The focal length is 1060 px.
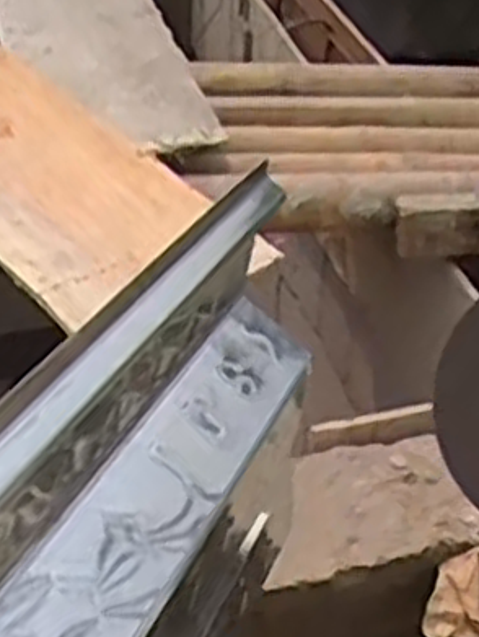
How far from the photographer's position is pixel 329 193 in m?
1.099

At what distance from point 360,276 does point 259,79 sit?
1.005 ft

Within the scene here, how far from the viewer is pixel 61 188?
1.010 meters

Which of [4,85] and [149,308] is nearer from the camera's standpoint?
[149,308]

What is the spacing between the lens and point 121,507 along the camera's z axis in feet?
1.506

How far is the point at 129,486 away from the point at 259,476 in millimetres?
390

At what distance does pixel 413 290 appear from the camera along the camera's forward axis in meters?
1.412

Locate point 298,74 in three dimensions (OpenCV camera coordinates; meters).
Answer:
(0.073, -0.293, 1.299)

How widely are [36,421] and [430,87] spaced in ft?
3.276

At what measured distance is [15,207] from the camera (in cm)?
98.2

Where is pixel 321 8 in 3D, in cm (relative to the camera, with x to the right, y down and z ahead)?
(13.0, -48.0, 168.6)

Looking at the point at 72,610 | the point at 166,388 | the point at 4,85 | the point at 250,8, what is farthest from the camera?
the point at 250,8

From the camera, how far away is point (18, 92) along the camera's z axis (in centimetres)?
115.7

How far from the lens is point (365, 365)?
149.6 centimetres

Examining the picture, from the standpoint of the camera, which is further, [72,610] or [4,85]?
[4,85]

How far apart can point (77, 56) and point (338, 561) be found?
2.342 ft

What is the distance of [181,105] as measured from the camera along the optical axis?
117.2 centimetres

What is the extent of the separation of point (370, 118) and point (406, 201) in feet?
0.584

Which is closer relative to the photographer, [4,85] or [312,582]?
[312,582]

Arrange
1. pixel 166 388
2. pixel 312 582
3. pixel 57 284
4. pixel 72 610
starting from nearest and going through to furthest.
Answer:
pixel 72 610 → pixel 166 388 → pixel 312 582 → pixel 57 284

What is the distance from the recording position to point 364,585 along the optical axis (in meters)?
0.804

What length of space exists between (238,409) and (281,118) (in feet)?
2.386

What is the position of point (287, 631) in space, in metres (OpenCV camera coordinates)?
(0.038, 0.247, 0.817)
